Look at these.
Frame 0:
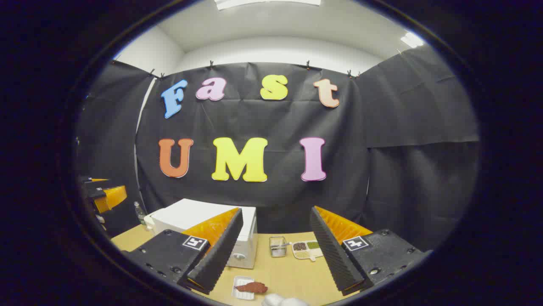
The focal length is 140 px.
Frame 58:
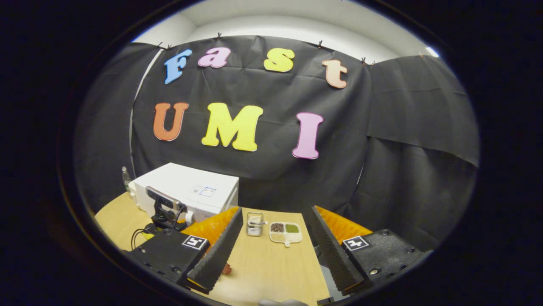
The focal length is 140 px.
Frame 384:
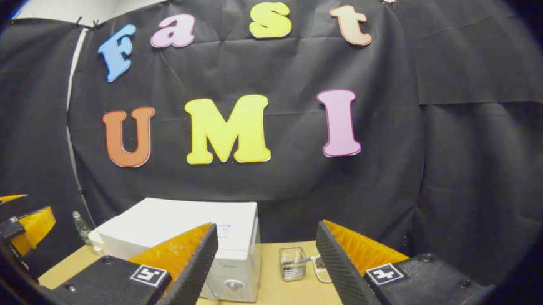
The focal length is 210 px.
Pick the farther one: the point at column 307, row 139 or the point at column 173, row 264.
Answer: the point at column 307, row 139
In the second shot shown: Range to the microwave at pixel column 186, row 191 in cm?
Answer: 39.9 centimeters
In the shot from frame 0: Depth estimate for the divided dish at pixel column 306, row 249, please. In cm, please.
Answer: 48.1 centimeters
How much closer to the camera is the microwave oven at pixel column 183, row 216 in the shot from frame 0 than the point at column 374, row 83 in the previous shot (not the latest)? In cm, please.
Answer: 24.8 centimeters
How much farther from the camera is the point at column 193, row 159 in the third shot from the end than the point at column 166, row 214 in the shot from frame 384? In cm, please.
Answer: 28.0 centimeters
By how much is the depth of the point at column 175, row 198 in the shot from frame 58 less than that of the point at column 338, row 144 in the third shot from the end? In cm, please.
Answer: 49.0 centimeters
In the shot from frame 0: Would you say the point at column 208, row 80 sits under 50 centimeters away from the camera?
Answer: no
